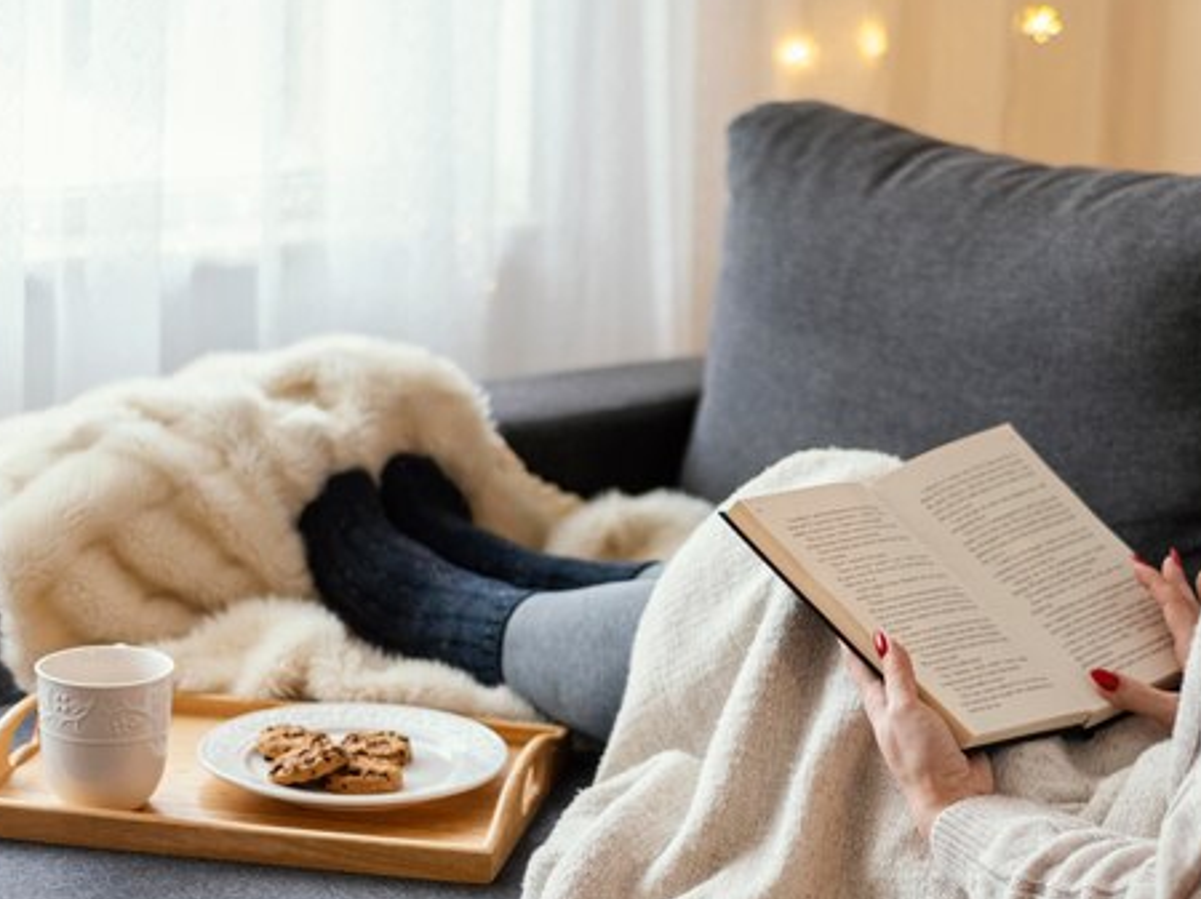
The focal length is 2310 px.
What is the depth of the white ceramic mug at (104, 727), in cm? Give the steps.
Opposite edges: (104, 645), (104, 810)
True span ≈ 11.8 cm
Apparent span = 810 − 645 = 165 px
Depth = focal length × true span / apparent span = 2310 × 11.8 / 165 = 165.2 cm
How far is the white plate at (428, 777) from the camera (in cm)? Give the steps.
Opposite edges: (199, 755), (511, 755)
True span ≈ 24.1 cm
Apparent span = 511 − 199 = 312 px
Depth = focal length × true span / apparent span = 2310 × 24.1 / 312 = 178.4 cm
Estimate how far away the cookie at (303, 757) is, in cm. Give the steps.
Opposite edges: (270, 760), (349, 760)
True span ≈ 5.8 cm
Apparent span = 349 − 270 = 79 px
Depth = focal length × true span / apparent span = 2310 × 5.8 / 79 = 169.6 cm
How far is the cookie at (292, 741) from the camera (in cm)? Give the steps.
Opposite edges: (259, 754), (319, 731)
True span ≈ 4.9 cm
Apparent span = √((319 − 259)² + (754 − 731)²) = 64 px
Depth = focal length × true span / apparent span = 2310 × 4.9 / 64 = 176.9 cm
